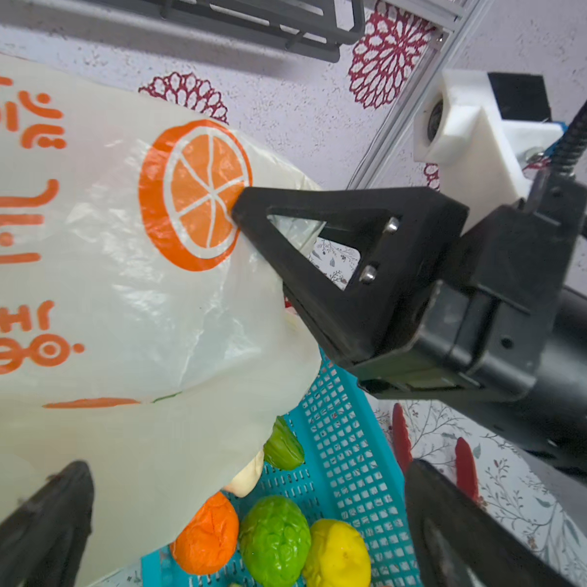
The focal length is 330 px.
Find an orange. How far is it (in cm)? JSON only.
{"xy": [196, 166], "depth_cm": 13.4}
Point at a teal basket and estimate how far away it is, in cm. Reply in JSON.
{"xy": [346, 485], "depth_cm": 39.6}
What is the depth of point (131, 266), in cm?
12.9
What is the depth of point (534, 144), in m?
0.131
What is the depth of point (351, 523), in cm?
38.3
